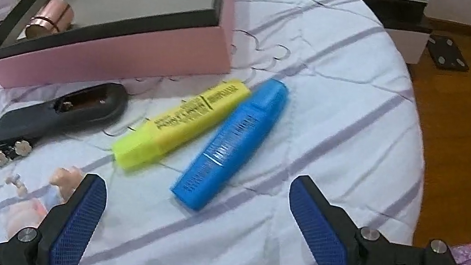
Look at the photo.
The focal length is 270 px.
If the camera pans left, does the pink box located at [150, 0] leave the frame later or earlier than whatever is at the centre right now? Later
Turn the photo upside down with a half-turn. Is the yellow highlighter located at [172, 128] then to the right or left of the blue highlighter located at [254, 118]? Right
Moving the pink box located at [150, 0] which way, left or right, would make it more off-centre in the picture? Left
